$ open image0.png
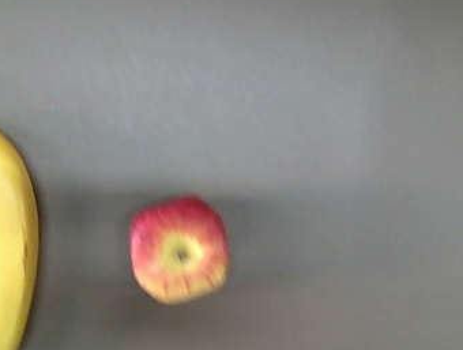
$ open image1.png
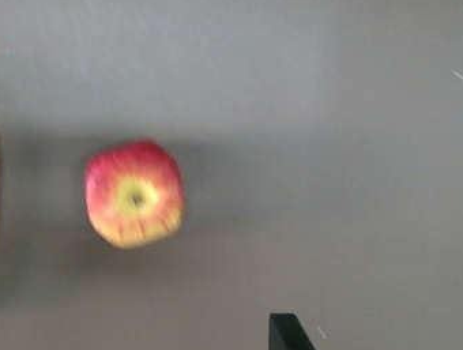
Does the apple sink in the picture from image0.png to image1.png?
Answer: no
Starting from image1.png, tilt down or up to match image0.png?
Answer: up
